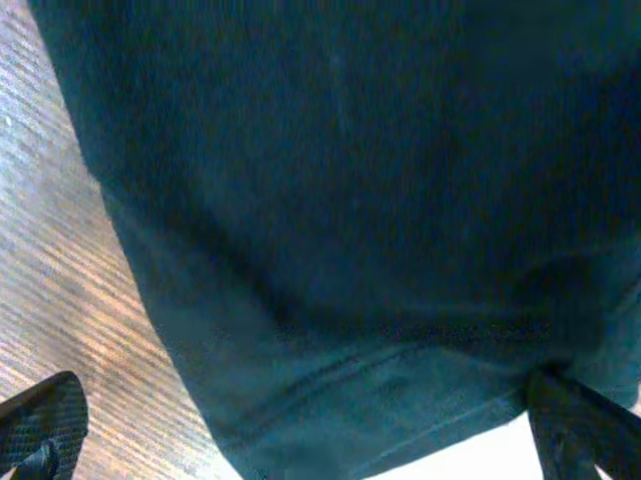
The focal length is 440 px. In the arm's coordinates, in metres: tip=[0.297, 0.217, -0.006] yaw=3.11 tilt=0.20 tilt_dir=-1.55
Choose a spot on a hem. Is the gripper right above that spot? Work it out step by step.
Hem: pixel (375, 387)
Where the gripper would land: (290, 388)
Error right in the image ≈ 0.019 m
Error up in the image ≈ 0.002 m
Image right, in the arm's axes = (cos(yaw), sin(yaw)) = (cos(3.11), sin(3.11)) = (-1.000, 0.032)
Image up, in the arm's axes = (-sin(yaw), cos(yaw)) = (-0.032, -1.000)
Move = error right · image right + error up · image up = 0.019 · (-1.000, 0.032) + 0.002 · (-0.032, -1.000) = (-0.019, -0.001) m
Goal = tip + move = (0.297, 0.217) + (-0.019, -0.001) = (0.278, 0.216) m
Length of the move = √((-0.019)² + (-0.001)²) = 0.019 m
Lined up (within 0.02 m)? 0.019 < 0.02, so yes
